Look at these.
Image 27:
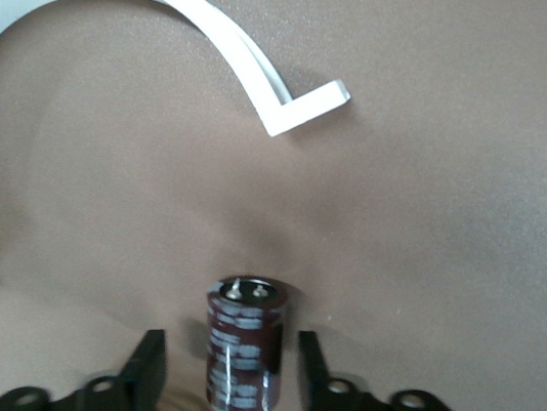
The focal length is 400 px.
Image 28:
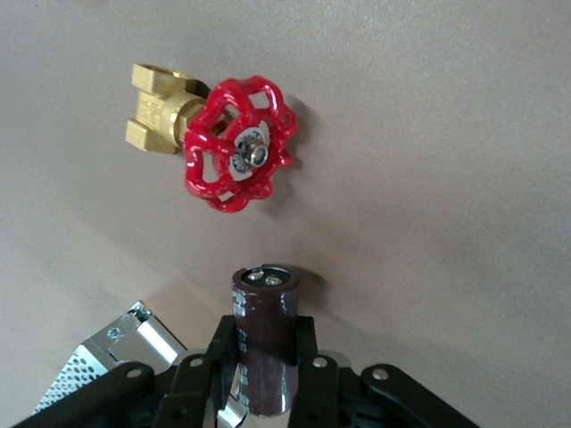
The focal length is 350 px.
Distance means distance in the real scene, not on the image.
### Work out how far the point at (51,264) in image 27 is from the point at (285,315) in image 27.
They're about 10.5 cm apart.

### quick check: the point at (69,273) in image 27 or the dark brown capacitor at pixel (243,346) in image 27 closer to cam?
Going with the dark brown capacitor at pixel (243,346) in image 27.

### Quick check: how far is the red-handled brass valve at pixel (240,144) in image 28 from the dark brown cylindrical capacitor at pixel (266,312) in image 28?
Straight line: 6.7 cm.

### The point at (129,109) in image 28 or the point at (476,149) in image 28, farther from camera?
Farther: the point at (129,109) in image 28

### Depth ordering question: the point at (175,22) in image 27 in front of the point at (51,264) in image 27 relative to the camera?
yes

